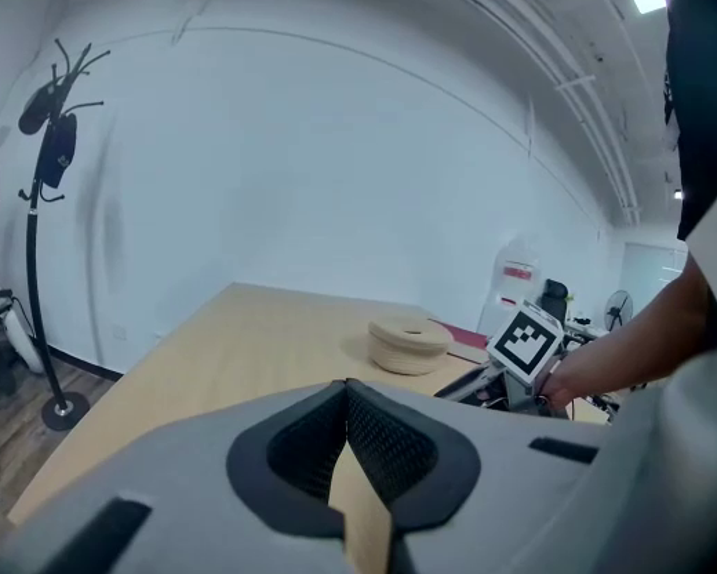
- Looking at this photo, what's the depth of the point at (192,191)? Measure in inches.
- 28.4 inches
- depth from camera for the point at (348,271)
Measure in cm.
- 104.2 centimeters
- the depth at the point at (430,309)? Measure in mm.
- 1254 millimeters
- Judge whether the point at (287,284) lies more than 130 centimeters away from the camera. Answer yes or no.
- no
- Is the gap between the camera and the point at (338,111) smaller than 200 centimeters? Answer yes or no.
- yes
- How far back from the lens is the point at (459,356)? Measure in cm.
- 58.4 centimeters
